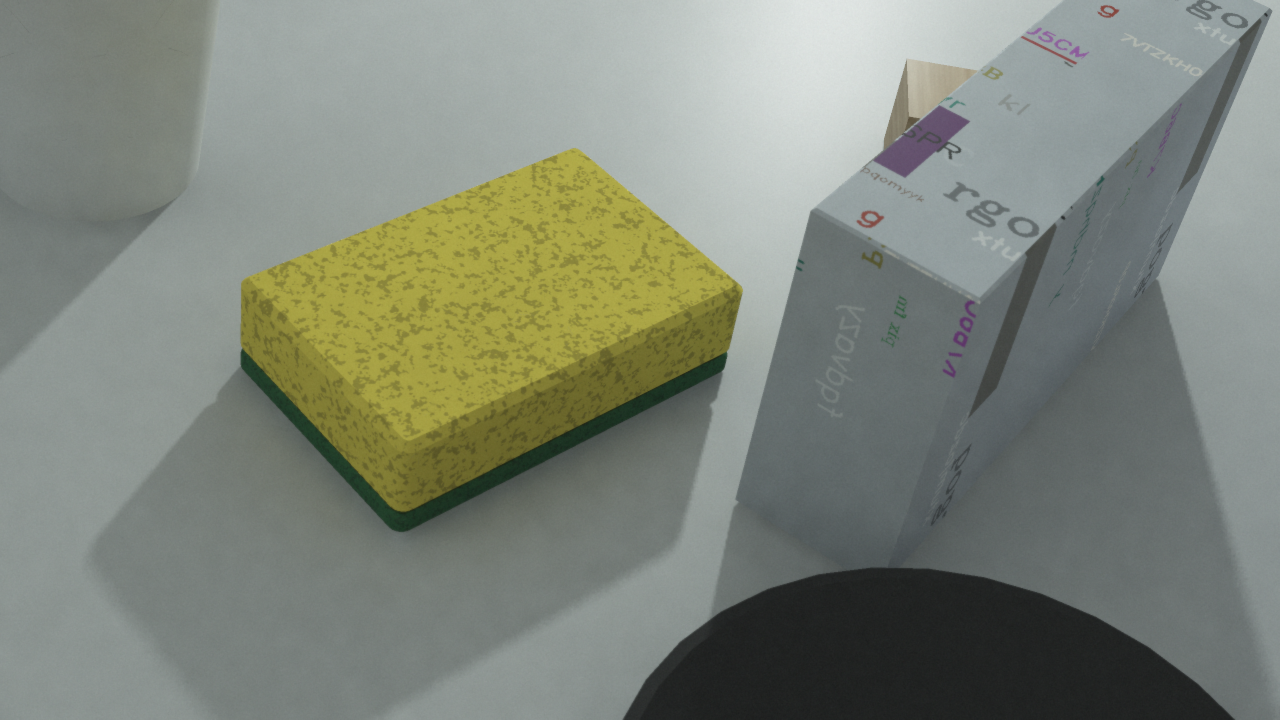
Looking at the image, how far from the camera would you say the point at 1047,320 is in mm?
454

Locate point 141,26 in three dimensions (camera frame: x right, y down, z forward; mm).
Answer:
(-120, -80, 462)

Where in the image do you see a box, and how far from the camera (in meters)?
[984, 266], 0.397 meters

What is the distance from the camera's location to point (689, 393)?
490mm

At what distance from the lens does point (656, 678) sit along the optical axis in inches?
15.48

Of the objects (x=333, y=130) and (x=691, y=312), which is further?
(x=333, y=130)

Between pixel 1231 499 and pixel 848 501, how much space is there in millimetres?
114

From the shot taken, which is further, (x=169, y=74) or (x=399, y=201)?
(x=399, y=201)

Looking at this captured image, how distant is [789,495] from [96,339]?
6.87 inches

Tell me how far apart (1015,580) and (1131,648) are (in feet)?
0.151

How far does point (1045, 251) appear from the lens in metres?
0.414

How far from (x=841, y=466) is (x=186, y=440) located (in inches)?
6.05

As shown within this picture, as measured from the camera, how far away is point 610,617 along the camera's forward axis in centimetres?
43.3

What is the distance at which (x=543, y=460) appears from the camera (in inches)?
18.24

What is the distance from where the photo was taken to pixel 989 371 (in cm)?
42.9

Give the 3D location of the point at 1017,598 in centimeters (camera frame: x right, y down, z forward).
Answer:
(8.3, 5.3, 42.4)

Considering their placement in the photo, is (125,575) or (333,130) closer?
(125,575)

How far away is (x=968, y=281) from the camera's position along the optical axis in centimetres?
39.2
